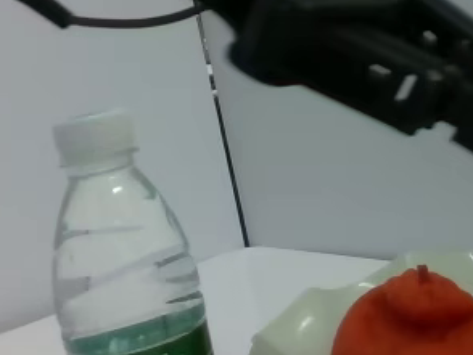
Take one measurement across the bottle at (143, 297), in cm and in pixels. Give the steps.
True size ≈ 5.8 cm
Edge pixels: (58, 314), (199, 286)
Size in pixels = √((199 − 58)² + (314 − 286)²) = 144 px
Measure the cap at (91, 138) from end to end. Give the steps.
True size ≈ 3.2 cm
Edge pixels: (57, 145), (134, 130)
Size in pixels = √((134 − 57)² + (145 − 130)²) = 78 px
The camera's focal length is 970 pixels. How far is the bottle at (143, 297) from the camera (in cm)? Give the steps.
Depth = focal length × true size / size in pixels = 970 × 5.8 / 144 = 39.1 cm
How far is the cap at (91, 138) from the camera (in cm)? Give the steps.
Depth = focal length × true size / size in pixels = 970 × 3.2 / 78 = 39.8 cm
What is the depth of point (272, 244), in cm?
89.9
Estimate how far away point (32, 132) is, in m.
0.83
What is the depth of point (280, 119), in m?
0.85
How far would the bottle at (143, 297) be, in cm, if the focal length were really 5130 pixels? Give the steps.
Depth = focal length × true size / size in pixels = 5130 × 5.8 / 144 = 206.6 cm
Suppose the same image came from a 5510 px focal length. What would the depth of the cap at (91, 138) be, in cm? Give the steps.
Depth = focal length × true size / size in pixels = 5510 × 3.2 / 78 = 226.1 cm
